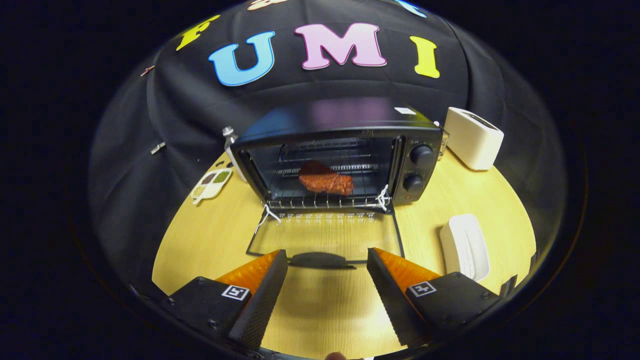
Depth ordering question: the spot at pixel column 236, row 112 in front of the spot at pixel column 247, row 76 relative to the camera? Return a boolean.
=> false
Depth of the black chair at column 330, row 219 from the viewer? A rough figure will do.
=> no black chair visible
Locate the table with one point.
=> column 320, row 305
